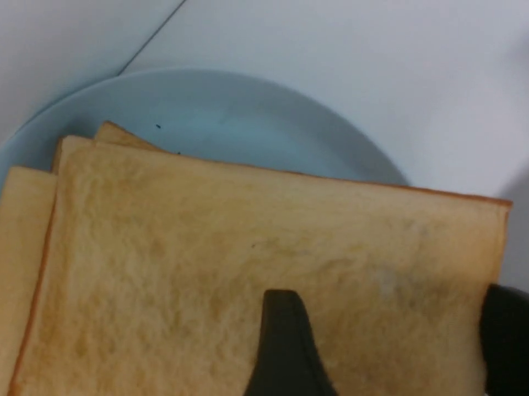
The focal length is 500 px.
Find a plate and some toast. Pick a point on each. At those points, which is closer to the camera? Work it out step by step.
Plate: at (221, 116), depth ≈ 19.7 cm
Toast: at (184, 232), depth ≈ 14.2 cm
Compare the depths: 14.2 < 19.7
Closer: toast
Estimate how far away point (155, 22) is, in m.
0.22
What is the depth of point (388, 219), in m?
0.13
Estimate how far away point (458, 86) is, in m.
0.20
